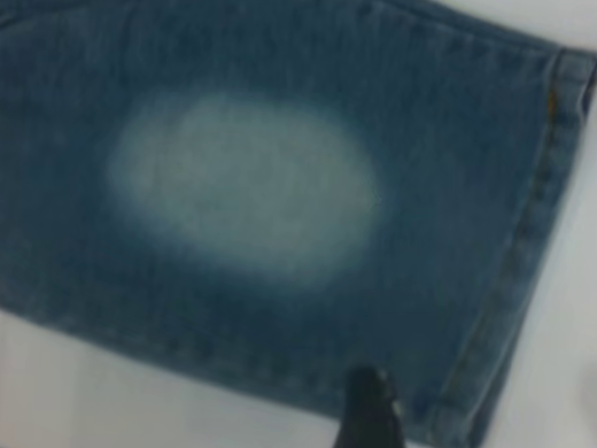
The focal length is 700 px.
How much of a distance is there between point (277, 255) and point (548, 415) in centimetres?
15.0

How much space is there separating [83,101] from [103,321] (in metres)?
0.140

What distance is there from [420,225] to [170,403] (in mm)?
168

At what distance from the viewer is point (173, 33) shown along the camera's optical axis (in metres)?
0.419

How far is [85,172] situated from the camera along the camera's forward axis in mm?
431

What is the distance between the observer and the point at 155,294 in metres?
0.396

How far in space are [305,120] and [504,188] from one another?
0.112 m

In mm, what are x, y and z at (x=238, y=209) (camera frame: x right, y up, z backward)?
(-33, 8, -383)

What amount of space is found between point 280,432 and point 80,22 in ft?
0.936

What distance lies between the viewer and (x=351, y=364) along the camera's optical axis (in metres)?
0.341

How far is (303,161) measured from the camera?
37.3 cm

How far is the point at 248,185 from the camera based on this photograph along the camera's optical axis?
38.3 cm

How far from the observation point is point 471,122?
0.339 meters

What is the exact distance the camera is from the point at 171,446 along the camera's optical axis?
1.240ft

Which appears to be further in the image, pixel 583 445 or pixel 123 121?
pixel 123 121

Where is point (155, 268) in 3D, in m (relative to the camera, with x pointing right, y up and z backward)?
(-0.082, -0.025, -0.398)

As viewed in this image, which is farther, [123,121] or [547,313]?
[123,121]

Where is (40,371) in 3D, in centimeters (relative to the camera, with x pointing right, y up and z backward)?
(-15.8, -9.1, -42.9)

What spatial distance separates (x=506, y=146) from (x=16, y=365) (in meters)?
0.321

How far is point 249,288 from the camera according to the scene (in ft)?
1.218
